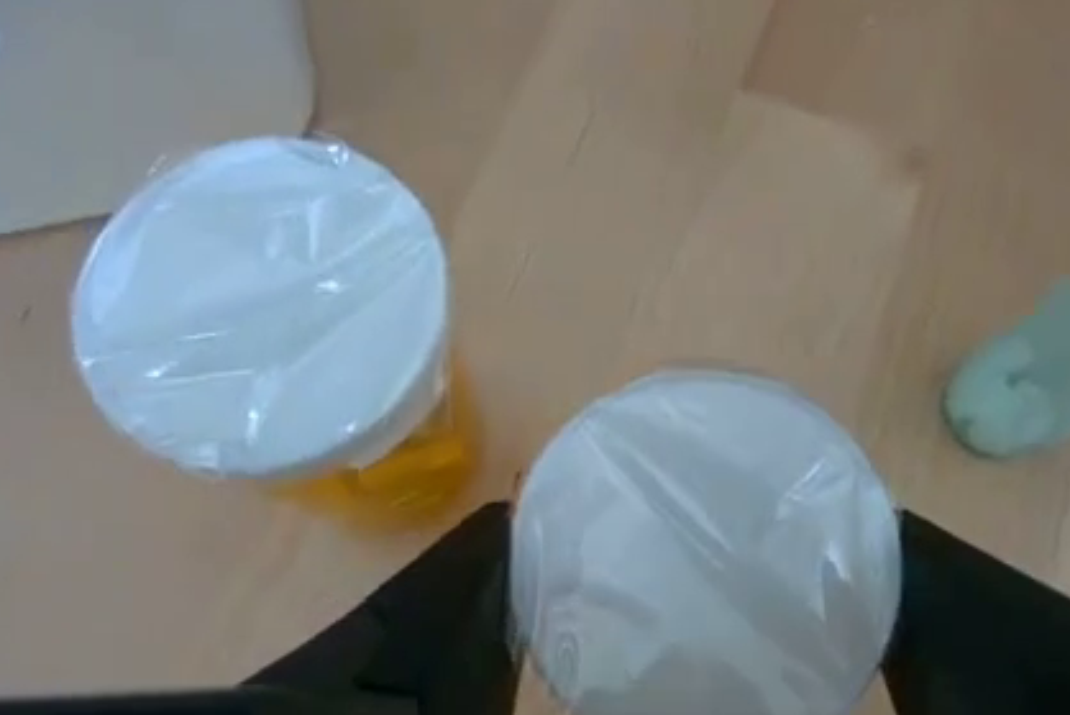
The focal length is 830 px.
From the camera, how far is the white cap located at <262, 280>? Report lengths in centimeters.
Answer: ~10.2 cm.
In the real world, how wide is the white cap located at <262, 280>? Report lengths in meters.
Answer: ~0.045 m.
